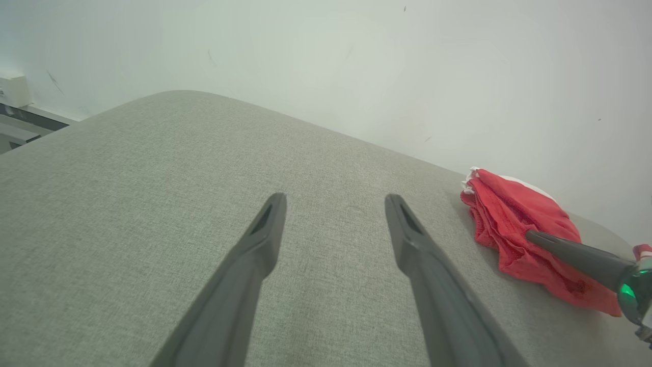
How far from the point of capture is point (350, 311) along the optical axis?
193mm

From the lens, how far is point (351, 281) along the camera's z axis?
8.29 inches

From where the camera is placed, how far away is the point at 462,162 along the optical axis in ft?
2.231

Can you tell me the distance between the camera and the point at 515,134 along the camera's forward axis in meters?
0.625

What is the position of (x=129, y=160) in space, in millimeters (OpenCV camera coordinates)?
(-204, -34, 250)

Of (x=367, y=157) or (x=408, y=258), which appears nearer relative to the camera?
(x=408, y=258)

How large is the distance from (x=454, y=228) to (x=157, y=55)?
753 millimetres

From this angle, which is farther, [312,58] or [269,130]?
[312,58]

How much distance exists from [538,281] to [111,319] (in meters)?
0.380

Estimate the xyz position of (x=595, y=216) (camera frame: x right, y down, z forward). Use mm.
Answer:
(852, 74, 728)

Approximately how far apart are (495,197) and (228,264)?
0.334 m

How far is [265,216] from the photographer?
3.73 inches

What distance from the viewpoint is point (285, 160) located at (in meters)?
0.318

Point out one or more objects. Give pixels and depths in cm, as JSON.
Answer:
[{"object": "red garment", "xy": [509, 219], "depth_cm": 28.0}]

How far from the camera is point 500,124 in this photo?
614 mm

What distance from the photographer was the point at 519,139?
631 mm

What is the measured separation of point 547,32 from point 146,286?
80.7cm

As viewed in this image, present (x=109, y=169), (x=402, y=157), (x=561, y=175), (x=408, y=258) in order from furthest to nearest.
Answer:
(x=561, y=175)
(x=402, y=157)
(x=109, y=169)
(x=408, y=258)
